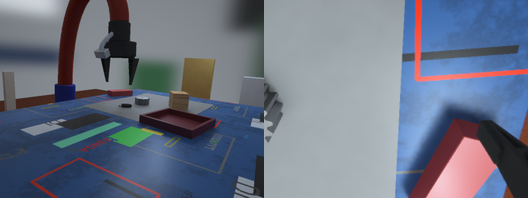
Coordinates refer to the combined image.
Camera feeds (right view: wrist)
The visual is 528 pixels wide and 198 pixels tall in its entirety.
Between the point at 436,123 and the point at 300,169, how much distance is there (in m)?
0.122

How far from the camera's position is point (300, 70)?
0.518ft

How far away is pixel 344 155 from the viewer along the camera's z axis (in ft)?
0.670

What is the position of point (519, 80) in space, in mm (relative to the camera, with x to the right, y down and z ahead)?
(86, -14, 180)

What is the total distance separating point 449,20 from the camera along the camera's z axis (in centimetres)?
15.1

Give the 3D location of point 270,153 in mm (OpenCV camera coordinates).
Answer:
(-103, 45, 196)

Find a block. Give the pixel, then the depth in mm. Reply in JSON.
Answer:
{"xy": [451, 176], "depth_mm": 197}

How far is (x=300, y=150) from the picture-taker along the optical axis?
197 mm

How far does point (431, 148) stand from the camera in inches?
8.21

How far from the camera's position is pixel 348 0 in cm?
13.7

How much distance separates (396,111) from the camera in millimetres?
185

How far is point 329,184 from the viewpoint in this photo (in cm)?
22.2

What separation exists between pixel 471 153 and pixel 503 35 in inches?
3.30

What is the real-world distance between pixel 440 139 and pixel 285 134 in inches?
4.85
